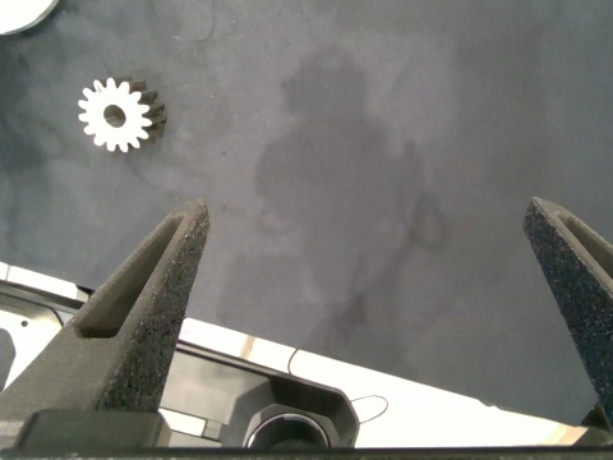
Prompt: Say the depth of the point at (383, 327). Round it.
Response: 15 inches.

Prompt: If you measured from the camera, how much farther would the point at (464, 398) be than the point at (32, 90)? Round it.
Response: 5 inches.

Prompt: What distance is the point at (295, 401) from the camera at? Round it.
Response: 18 inches.

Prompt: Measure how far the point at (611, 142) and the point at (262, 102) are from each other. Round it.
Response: 11 inches.

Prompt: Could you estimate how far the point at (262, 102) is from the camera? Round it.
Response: 12 inches.

